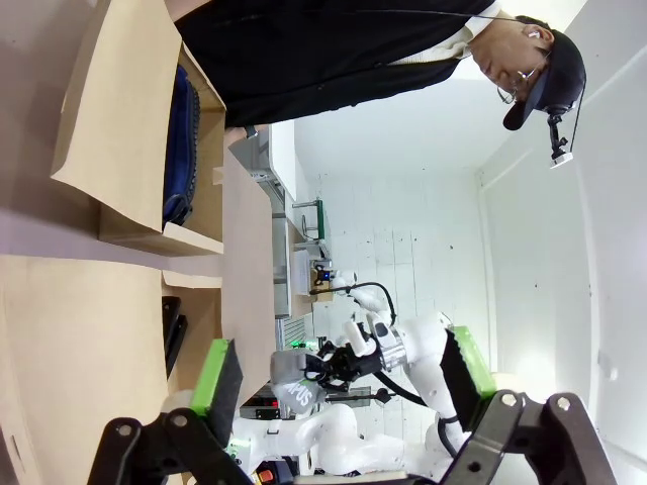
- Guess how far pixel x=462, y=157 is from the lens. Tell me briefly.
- Depth: 3.40 meters.
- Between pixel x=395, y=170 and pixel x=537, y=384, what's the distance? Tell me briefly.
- Just about 2.50 meters.
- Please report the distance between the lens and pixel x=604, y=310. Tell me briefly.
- It's roughly 1.67 meters from the lens.
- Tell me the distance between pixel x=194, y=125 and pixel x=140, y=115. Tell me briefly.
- Estimated: 0.17 meters.
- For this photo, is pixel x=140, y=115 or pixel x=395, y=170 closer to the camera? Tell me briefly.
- pixel x=140, y=115
